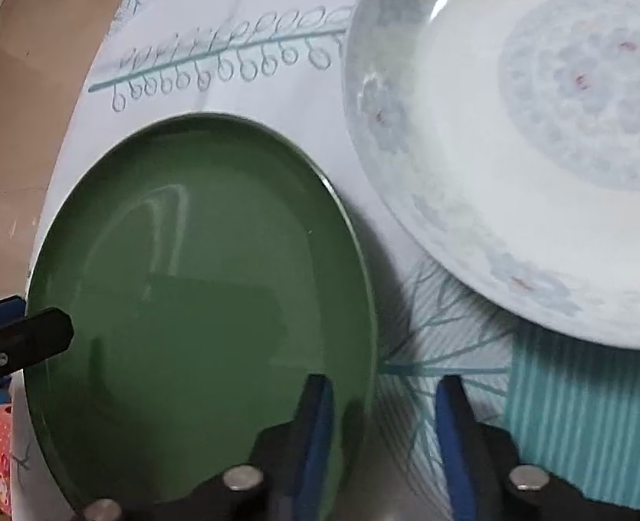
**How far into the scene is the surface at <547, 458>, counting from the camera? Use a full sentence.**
Seen from the camera, the surface at <547, 458> lies at a depth of 4.6in.

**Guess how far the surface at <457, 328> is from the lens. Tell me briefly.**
The camera depth at the surface at <457, 328> is 5.3in.

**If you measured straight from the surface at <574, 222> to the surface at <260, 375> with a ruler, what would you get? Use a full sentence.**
A straight line from the surface at <574, 222> to the surface at <260, 375> would be 4.4in long.

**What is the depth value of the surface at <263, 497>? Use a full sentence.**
The surface at <263, 497> has a depth from the camera of 3.0in.

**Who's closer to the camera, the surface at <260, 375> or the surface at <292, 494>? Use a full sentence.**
Of the surface at <292, 494> and the surface at <260, 375>, the one nearer the lens is the surface at <292, 494>.

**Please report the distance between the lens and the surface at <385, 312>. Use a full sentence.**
From the viewpoint of this photo, the surface at <385, 312> is 5.7in away.

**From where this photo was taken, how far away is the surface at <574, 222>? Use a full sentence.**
The estimated depth of the surface at <574, 222> from the camera is 4.9in.

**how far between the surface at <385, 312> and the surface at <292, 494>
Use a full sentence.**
Taking depth into account, the surface at <385, 312> and the surface at <292, 494> are 3.1in apart.

